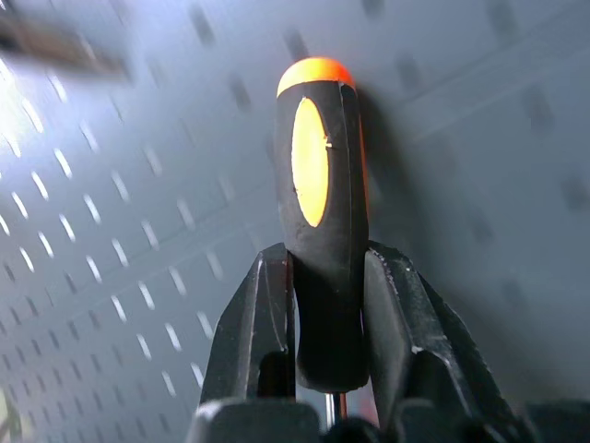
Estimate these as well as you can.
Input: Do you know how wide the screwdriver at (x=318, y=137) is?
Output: Approximately 20 mm.
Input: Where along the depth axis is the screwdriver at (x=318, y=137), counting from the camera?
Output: About 86 mm.
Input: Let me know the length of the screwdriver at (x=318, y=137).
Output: Around 91 mm, longest side.
